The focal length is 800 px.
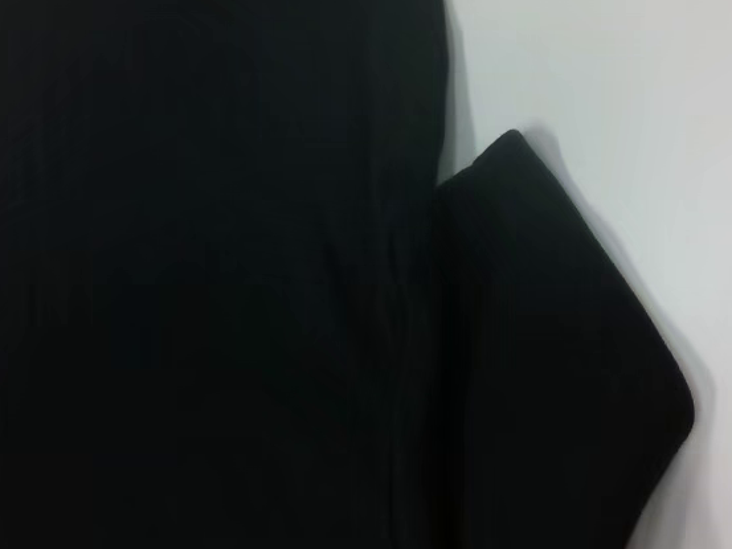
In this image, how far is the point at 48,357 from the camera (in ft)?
1.281

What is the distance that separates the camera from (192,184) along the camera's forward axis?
36.2 centimetres

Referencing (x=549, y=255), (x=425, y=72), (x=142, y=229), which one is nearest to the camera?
(x=549, y=255)

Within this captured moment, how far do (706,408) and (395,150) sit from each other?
142 millimetres

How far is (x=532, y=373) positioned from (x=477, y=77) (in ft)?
0.367

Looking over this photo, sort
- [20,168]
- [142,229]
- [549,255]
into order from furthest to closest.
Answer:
[20,168]
[142,229]
[549,255]

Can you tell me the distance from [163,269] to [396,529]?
163 mm

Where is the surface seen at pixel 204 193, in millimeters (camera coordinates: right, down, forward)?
(-72, -36, 356)

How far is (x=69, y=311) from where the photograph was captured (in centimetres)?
39.0

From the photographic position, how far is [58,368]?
1.259 feet

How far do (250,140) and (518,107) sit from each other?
0.407ft

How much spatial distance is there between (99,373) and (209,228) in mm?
86

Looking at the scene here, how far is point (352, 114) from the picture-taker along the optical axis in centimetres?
32.0

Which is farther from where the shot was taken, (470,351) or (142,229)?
(142,229)

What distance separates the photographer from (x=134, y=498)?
0.335 meters

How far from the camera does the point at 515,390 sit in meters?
0.250

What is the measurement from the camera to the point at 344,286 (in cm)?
29.9

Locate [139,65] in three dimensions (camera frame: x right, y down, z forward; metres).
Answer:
(-0.115, -0.106, 0.407)

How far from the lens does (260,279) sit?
0.324 metres

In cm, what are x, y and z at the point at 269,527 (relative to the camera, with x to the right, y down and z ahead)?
(-3.5, 9.1, 29.1)

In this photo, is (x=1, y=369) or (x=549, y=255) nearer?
(x=549, y=255)

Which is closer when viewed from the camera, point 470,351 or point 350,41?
point 470,351
